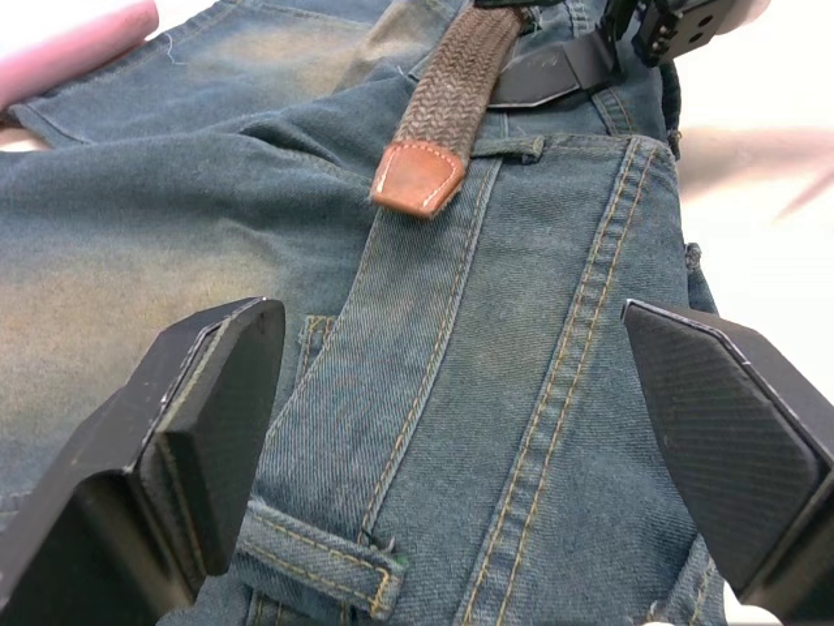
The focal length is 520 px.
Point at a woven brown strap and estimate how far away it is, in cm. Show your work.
Location: (421, 172)
Opposite edges: (414, 94), (480, 119)
Apparent size = sqrt((480 - 414)^2 + (119 - 94)^2) = 71 px
Physical size: about 3.1 cm
Distance from the camera = focal length * physical size / apparent size = 520 * 3.1 / 71 = 22.7 cm
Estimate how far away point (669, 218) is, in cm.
19.7
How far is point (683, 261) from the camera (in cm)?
19.2
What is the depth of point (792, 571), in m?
0.064
